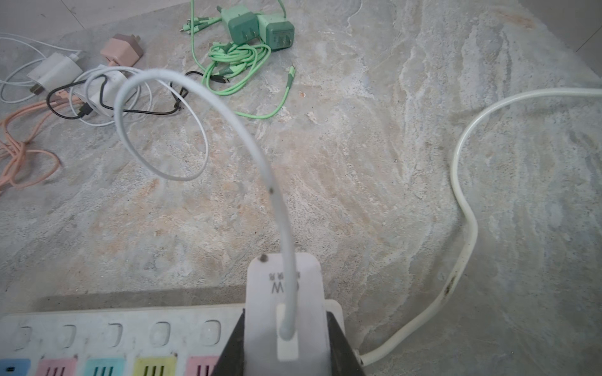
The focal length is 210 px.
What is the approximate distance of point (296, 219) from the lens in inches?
8.82

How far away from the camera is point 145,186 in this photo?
0.26 m

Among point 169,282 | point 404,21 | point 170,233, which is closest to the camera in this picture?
point 169,282

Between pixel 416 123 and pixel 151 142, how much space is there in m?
0.34

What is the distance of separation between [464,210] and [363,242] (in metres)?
0.10

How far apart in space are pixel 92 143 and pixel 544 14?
2.135 ft

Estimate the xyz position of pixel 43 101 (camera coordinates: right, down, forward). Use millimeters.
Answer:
(-399, -126, 317)

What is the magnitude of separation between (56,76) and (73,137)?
121 millimetres

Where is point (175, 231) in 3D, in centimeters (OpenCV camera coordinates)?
(-13.9, 4.6, 22.6)

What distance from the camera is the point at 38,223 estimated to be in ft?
0.79

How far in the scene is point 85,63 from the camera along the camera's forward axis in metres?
0.38

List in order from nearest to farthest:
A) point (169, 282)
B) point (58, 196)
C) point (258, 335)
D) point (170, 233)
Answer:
point (258, 335), point (169, 282), point (170, 233), point (58, 196)

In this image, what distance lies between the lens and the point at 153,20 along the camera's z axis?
0.42m

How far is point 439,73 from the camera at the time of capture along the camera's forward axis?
0.30 metres

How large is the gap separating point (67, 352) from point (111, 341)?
38 millimetres

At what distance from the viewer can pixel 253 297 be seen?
0.07 meters

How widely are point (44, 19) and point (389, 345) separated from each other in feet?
2.57

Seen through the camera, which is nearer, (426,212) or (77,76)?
(426,212)

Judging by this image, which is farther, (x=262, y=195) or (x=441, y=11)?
(x=441, y=11)

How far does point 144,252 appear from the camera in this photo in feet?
0.71

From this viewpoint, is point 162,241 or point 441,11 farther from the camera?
point 441,11

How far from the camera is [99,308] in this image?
196 mm

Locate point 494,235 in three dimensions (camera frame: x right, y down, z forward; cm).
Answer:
(17.8, 4.2, 20.6)
